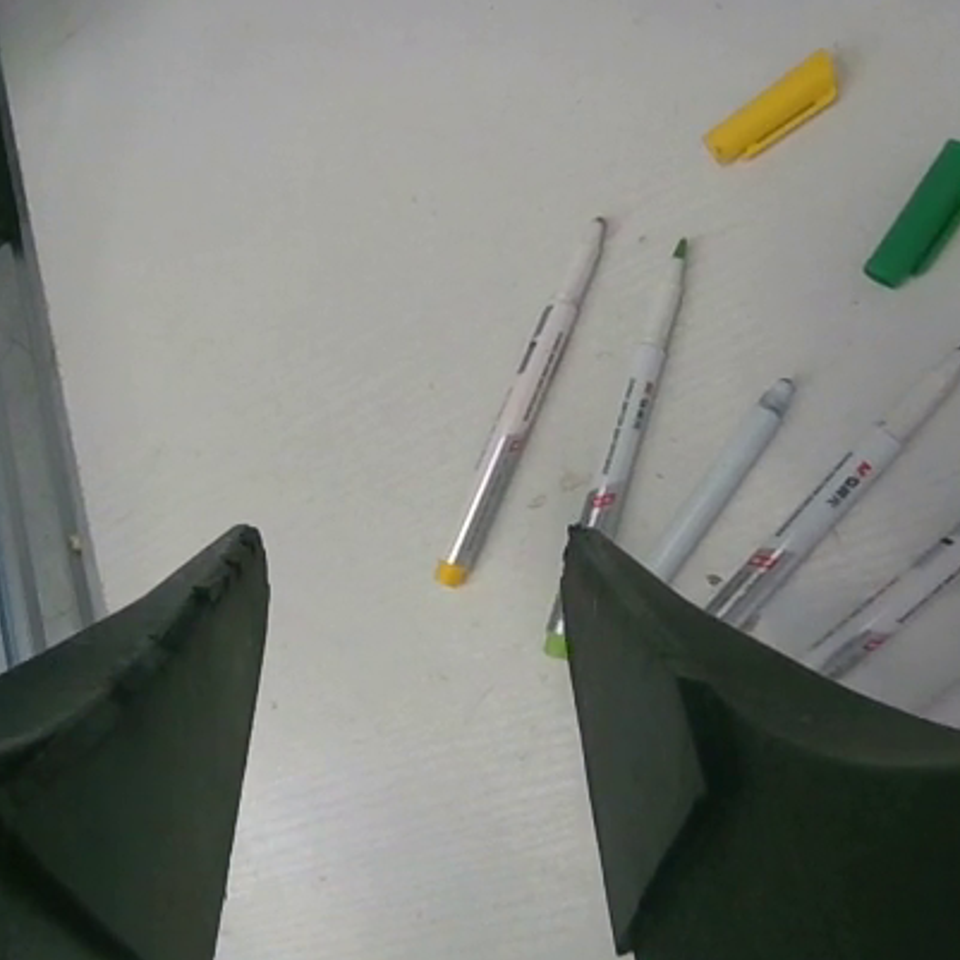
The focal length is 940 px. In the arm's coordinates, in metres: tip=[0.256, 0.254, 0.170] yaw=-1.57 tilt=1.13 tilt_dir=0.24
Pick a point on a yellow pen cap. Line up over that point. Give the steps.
Yellow pen cap: pixel (807, 89)
Where the gripper would land: (646, 581)
Gap right in the image ≈ 0.057 m
Gap up in the image ≈ 0.143 m
Image right, in the arm's axes = (cos(yaw), sin(yaw)) = (cos(-1.57), sin(-1.57)) = (0.001, -1.000)
Image up, in the arm's axes = (-sin(yaw), cos(yaw)) = (1.000, 0.001)
Move = gap right × image right + gap up × image up = 0.057 × (0.001, -1.000) + 0.143 × (1.000, 0.001) = (0.143, -0.057) m
New position = tip + move = (0.256, 0.254) + (0.143, -0.057) = (0.399, 0.197) m
Distance to move = √(0.143² + (-0.057)²) = 0.154 m
Lined up before moving (within 0.02 m)? 0.154 ≥ 0.02, so no
